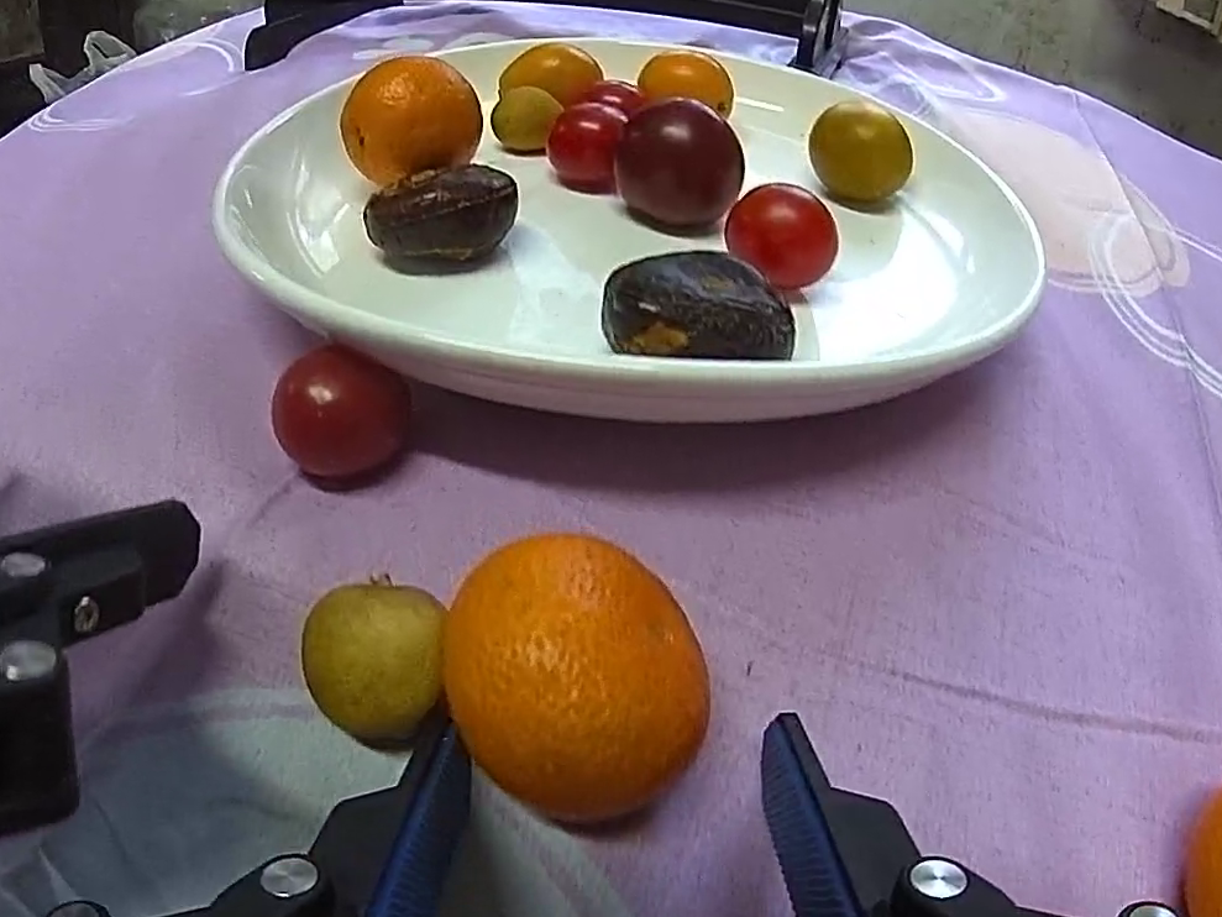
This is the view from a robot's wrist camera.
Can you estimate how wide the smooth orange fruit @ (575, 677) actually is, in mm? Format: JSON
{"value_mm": 38}
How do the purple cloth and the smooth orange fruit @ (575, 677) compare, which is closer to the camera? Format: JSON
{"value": "smooth orange fruit"}
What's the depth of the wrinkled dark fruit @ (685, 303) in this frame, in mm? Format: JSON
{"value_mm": 152}
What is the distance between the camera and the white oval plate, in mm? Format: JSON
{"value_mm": 217}
